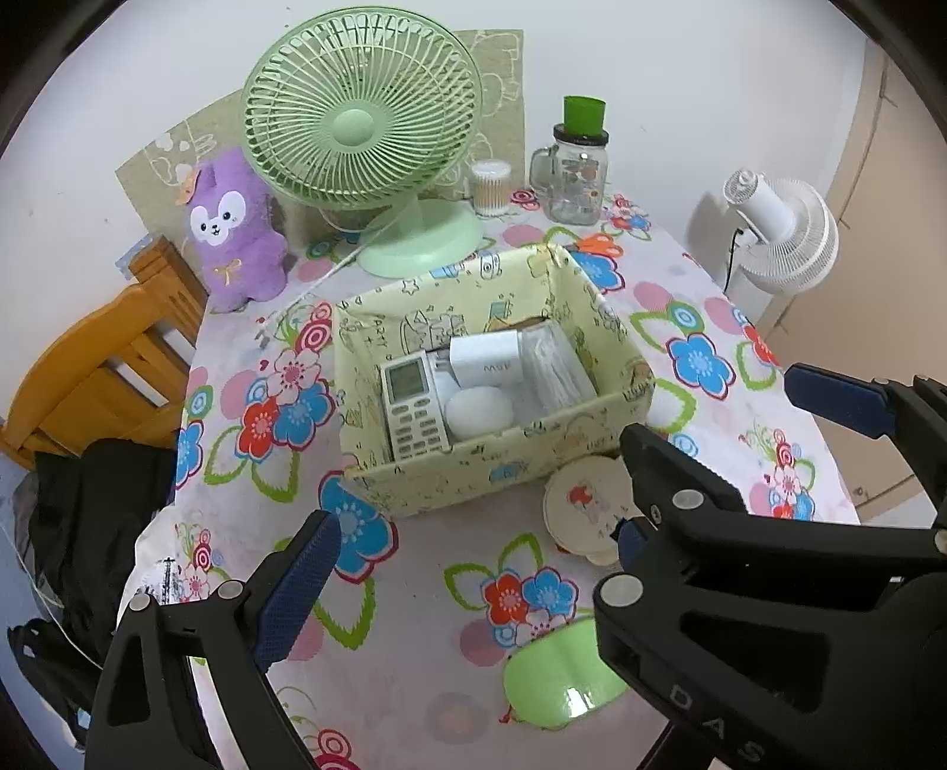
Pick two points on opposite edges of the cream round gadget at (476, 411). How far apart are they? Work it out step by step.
True size ≈ 5.5 cm
Edge pixels: (446, 419), (511, 402)
Size in the image = √((511 - 446)² + (419 - 402)²) = 67 px
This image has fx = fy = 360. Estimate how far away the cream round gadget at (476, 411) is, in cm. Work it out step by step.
Depth = focal length × true size / size in the image = 360 × 5.5 / 67 = 29.6 cm
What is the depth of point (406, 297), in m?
0.276
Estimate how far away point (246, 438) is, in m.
0.326
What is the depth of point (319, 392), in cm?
34.5
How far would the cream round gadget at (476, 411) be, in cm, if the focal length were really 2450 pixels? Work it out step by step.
Depth = focal length × true size / size in the image = 2450 × 5.5 / 67 = 201.1 cm
